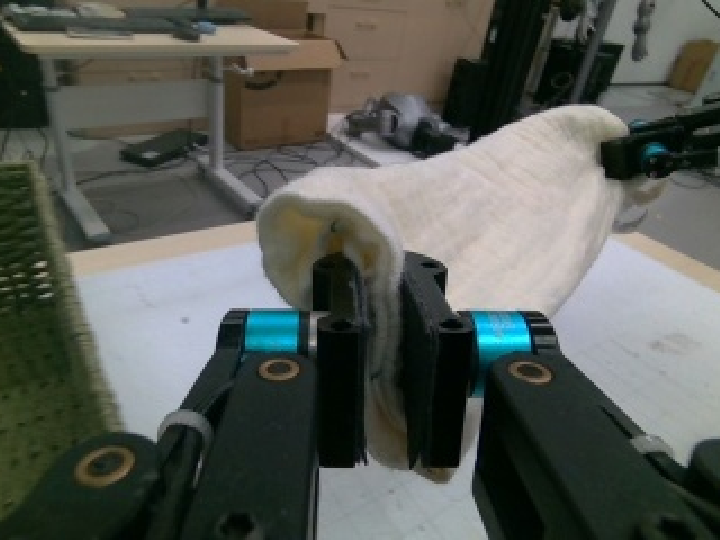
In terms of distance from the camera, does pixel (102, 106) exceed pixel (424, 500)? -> yes
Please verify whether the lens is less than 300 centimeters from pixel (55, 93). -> yes
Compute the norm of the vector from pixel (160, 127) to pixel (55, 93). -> 87 centimeters
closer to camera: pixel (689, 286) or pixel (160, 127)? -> pixel (689, 286)
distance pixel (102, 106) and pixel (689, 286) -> 180 centimeters
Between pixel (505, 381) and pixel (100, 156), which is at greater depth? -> pixel (100, 156)
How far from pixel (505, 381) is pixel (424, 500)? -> 24 centimeters
